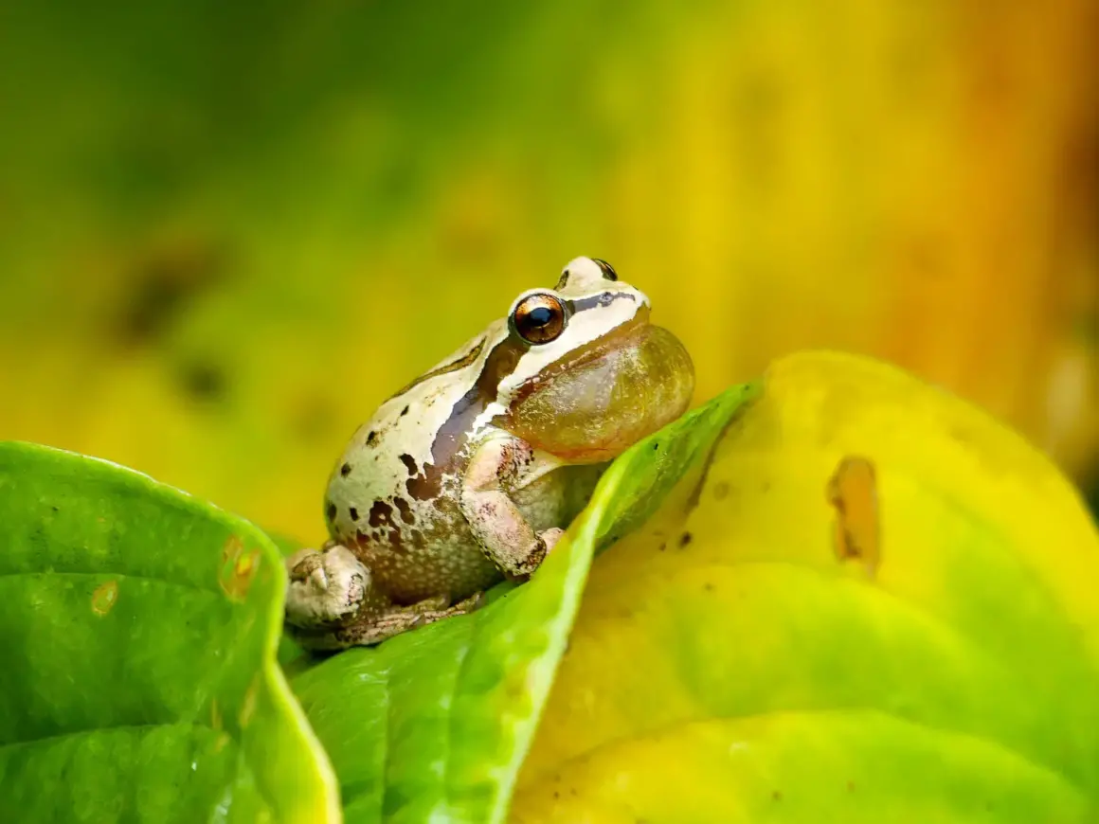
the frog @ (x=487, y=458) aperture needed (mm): 17
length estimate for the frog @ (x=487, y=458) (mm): 37
